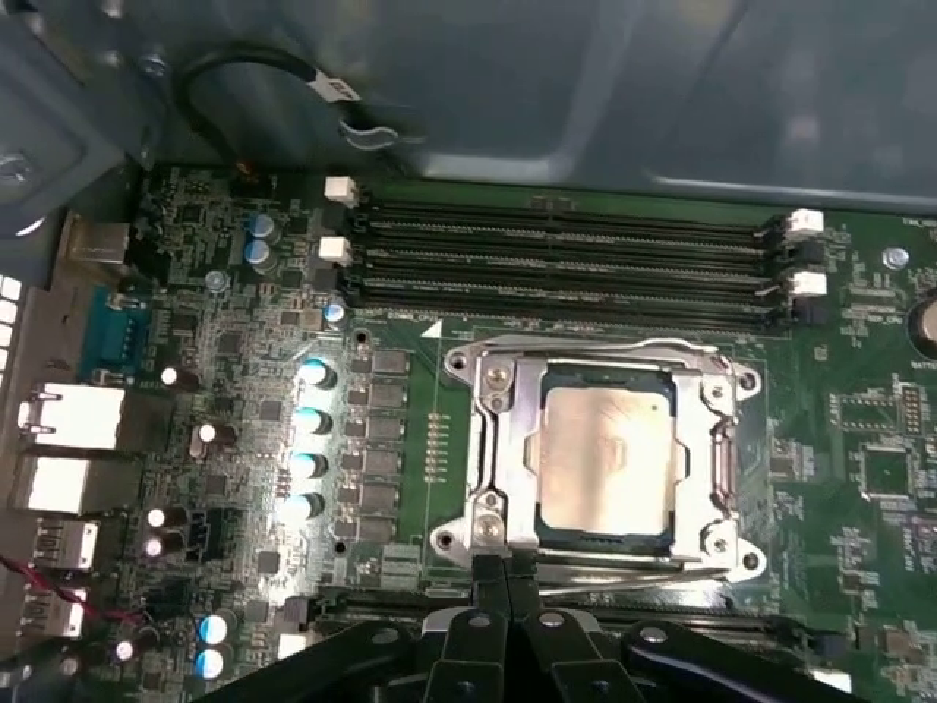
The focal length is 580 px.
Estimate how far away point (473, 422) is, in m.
0.181
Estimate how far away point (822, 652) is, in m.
0.157
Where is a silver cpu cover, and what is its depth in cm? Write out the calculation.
Position in the image: (606, 460)
Opposite edges: (597, 575), (602, 342)
Apparent span = √((602 − 597)² + (575 − 342)²) = 233 px
Real span ≈ 7.2 cm
Depth = focal length × real span ÷ apparent span = 580 × 7.2 ÷ 233 = 17.9 cm
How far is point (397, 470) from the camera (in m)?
0.180
